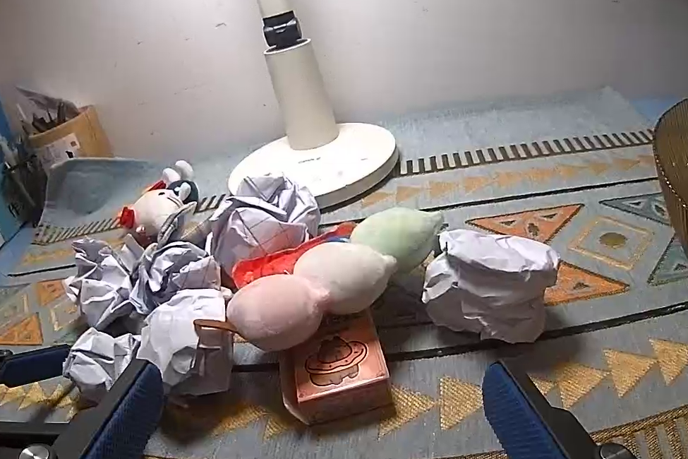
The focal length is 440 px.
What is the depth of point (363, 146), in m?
0.383
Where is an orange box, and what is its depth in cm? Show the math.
Position in the image: (333, 376)
Edges: (282, 378), (383, 355)
Apparent span = √((383 - 282)² + (378 - 355)²) = 104 px
Physical span ≈ 4.6 cm
Distance from the camera = focal length × physical span / apparent span = 440 × 4.6 / 104 = 19.5 cm
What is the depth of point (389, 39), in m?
0.408
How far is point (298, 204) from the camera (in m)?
0.297
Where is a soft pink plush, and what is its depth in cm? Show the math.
Position in the image: (274, 312)
Edges: (255, 345), (296, 276)
Apparent span = √((296 - 255)² + (345 - 276)²) = 80 px
Physical span ≈ 3.5 cm
Distance from the camera = focal length × physical span / apparent span = 440 × 3.5 / 80 = 19.2 cm
